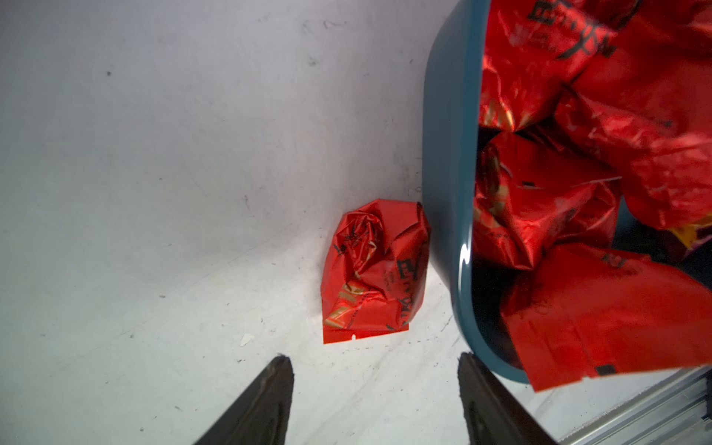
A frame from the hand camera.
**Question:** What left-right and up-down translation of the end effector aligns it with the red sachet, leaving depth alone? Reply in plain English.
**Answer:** Needs 6 millimetres right and 21 millimetres up to point at the red sachet.

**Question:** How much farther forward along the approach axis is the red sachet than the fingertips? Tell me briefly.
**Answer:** Roughly 26 millimetres ahead of the tips.

